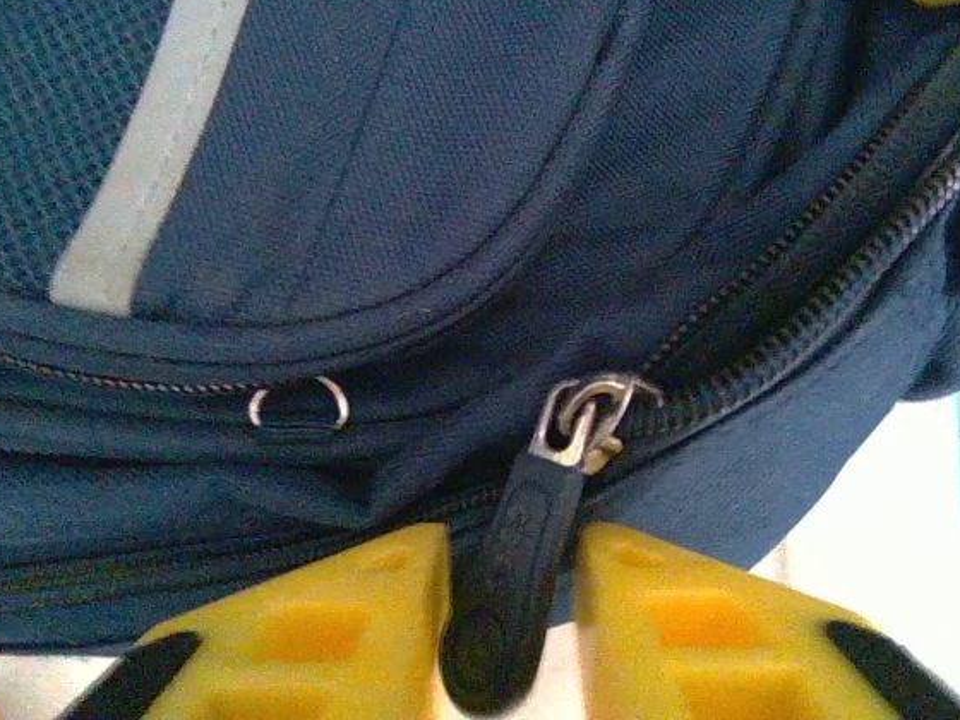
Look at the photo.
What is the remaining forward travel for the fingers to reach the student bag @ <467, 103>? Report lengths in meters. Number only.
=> 0.018
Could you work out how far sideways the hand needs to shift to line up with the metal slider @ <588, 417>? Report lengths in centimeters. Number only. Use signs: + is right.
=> 1.0
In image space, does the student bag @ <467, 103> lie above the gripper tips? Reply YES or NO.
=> YES
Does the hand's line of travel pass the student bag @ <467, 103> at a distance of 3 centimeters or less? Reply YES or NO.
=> NO
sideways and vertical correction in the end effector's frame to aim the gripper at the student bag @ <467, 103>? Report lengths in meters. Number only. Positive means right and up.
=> [-0.006, 0.058]
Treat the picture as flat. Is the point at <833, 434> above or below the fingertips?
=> above
